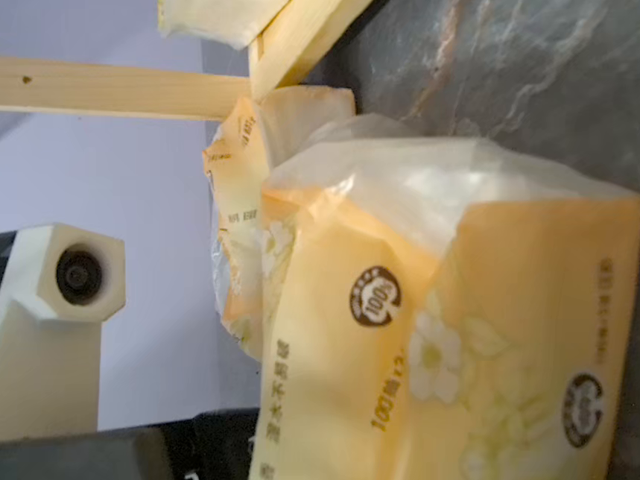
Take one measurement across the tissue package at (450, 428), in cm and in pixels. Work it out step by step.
Actual span: about 6.8 cm
Edges: (259, 418), (613, 438)
Span in the image = sqrt((613 - 259)^2 + (438 - 418)^2) = 355 px
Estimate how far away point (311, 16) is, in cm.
16.1
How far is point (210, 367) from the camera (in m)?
0.610
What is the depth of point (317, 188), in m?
0.104
